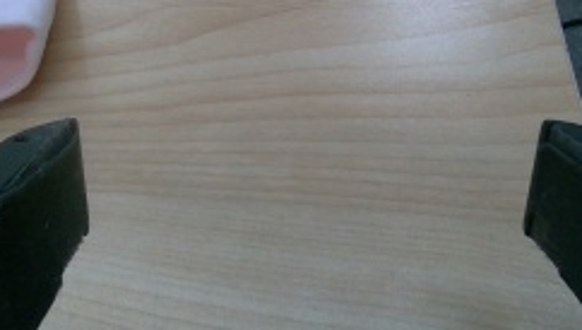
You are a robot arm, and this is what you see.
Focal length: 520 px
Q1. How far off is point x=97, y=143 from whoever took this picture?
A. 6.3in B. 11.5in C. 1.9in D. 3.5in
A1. A. 6.3in

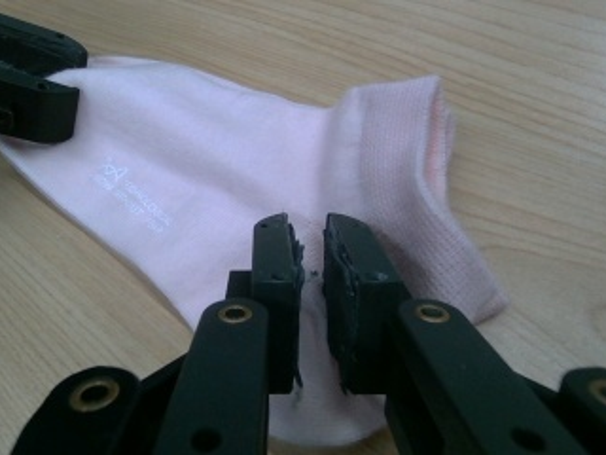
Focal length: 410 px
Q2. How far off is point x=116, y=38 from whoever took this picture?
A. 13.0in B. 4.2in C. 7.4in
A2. C. 7.4in

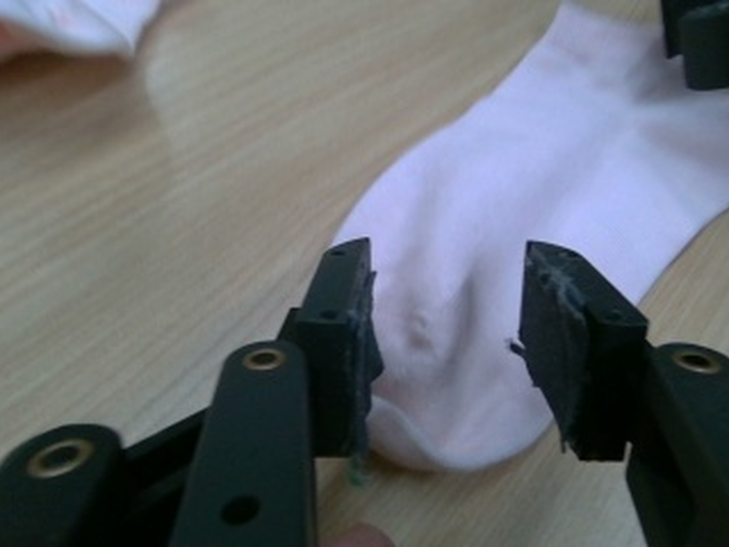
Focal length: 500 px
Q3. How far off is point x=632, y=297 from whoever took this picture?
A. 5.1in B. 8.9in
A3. A. 5.1in

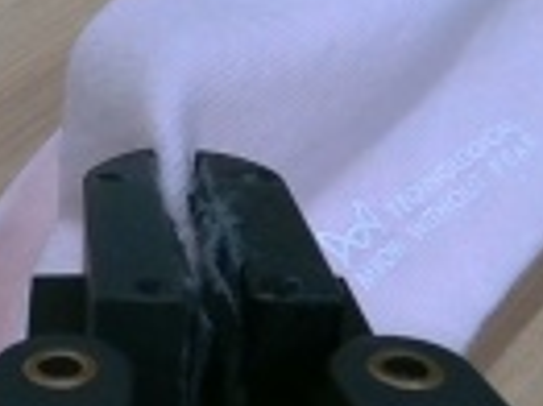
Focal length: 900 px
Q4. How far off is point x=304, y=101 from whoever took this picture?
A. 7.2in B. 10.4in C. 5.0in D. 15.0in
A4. C. 5.0in

